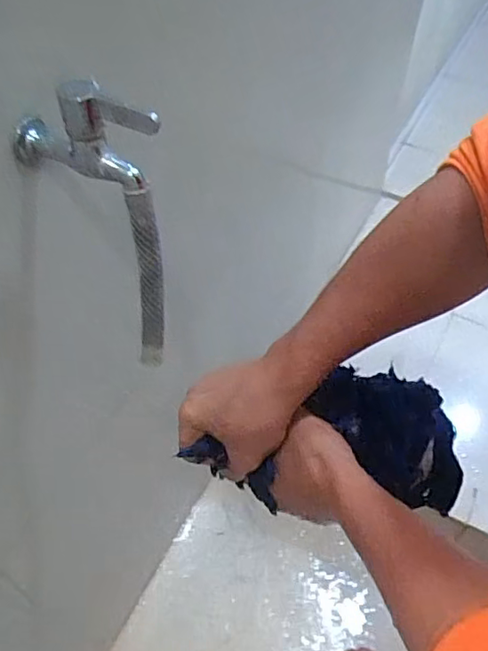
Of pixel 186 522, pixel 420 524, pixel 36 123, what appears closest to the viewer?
pixel 420 524

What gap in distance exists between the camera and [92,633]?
1.088 meters

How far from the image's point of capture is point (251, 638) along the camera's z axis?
1105 millimetres

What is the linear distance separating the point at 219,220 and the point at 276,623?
4.557ft

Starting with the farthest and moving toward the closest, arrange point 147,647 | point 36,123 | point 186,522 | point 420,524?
point 186,522, point 147,647, point 36,123, point 420,524

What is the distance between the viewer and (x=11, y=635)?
41.02 inches

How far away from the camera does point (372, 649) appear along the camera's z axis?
1097 mm

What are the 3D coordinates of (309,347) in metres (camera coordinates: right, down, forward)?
(0.051, 0.017, 0.442)

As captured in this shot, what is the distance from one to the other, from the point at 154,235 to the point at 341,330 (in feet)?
0.543

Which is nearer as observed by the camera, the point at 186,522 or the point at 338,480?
the point at 338,480

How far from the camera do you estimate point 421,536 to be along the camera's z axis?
1.228ft

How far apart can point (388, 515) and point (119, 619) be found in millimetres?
920

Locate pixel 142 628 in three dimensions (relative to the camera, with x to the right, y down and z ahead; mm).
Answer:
(-199, 596, 1105)

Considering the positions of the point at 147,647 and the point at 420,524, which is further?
the point at 147,647

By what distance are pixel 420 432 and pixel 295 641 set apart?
30.77 inches

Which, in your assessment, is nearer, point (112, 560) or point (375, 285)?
point (375, 285)

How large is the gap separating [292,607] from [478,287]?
3.062ft

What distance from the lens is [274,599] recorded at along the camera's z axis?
114.9cm

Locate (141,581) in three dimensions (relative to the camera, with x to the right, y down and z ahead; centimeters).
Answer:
(-20.9, 52.3, 114.8)

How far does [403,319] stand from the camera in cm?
43.8

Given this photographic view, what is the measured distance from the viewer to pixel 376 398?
51.2 cm

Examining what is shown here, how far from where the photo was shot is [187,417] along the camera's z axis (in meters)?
0.471

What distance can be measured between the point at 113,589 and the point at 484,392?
984mm
